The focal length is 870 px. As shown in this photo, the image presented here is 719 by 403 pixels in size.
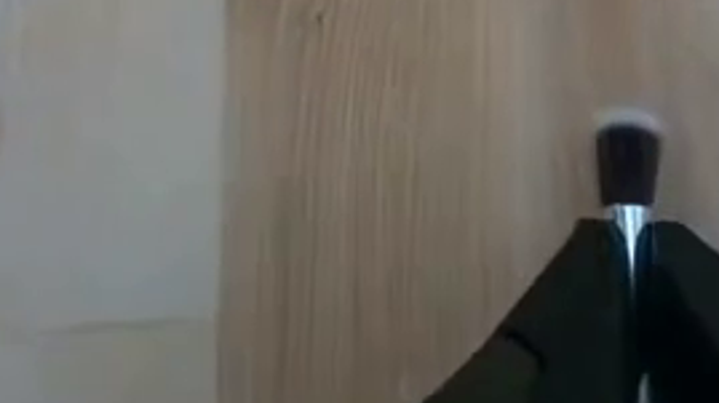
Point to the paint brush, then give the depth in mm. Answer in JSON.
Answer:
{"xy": [626, 204], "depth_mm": 101}

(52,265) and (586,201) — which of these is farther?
(52,265)

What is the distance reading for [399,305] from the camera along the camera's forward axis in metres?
0.110

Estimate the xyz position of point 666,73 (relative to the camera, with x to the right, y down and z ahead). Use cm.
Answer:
(3.8, -1.6, 10.1)

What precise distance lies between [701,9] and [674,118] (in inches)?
0.57

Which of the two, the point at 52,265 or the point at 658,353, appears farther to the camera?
the point at 52,265

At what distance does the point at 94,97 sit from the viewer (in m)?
0.128

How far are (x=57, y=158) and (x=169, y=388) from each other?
3.5 centimetres

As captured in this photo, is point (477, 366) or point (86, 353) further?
point (86, 353)

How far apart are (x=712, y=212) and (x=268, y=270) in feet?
0.183

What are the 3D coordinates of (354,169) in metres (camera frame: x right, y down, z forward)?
(0.000, -0.004, 0.114)

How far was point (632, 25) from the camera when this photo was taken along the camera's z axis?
0.338 ft

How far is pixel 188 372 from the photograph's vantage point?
0.118 m

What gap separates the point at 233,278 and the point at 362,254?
1.7 cm

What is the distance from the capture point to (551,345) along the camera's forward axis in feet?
0.235

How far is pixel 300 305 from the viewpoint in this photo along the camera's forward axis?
4.50 inches

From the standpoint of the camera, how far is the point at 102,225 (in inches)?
4.91

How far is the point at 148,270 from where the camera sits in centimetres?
12.2
